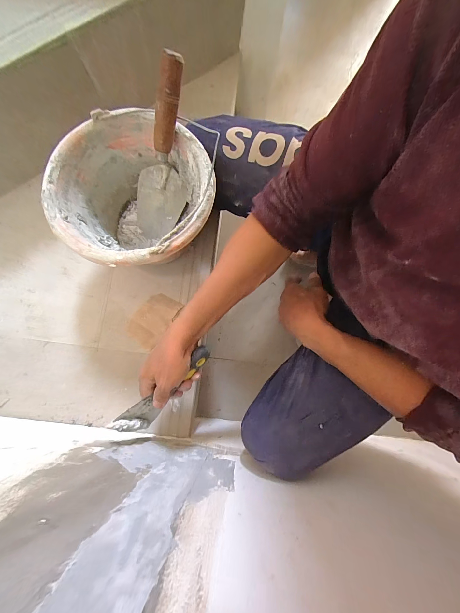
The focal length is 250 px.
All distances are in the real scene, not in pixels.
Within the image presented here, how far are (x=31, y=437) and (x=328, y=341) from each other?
1.559ft

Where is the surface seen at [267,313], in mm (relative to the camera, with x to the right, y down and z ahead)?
(101, 20, 667)

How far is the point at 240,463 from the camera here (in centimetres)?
39.2

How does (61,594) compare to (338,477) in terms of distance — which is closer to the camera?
(61,594)

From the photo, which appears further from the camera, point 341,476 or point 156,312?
point 156,312

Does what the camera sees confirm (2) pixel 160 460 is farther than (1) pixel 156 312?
No

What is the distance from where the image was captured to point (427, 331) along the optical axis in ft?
0.77

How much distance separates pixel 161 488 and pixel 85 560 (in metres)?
0.11

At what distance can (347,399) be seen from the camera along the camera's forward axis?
0.34 meters

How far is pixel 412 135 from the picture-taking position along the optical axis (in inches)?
6.66

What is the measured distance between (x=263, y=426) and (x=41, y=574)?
0.25 metres

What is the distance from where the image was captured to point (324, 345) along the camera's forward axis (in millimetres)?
345

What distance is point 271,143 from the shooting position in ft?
1.26

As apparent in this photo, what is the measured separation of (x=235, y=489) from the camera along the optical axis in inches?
12.62

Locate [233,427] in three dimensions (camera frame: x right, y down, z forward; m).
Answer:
(0.008, 0.277, 0.570)

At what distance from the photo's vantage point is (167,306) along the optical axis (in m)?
0.49

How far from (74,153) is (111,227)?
0.424ft

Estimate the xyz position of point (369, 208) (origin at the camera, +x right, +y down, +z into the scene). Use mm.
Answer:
(146, -102, 261)

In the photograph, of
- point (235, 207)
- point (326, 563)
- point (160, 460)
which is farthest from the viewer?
point (235, 207)

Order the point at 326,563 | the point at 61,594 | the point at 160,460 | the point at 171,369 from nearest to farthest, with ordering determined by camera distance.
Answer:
the point at 61,594, the point at 326,563, the point at 171,369, the point at 160,460

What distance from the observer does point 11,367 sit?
18.34 inches

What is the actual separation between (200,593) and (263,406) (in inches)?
8.34

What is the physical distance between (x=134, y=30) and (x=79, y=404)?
2.081 feet
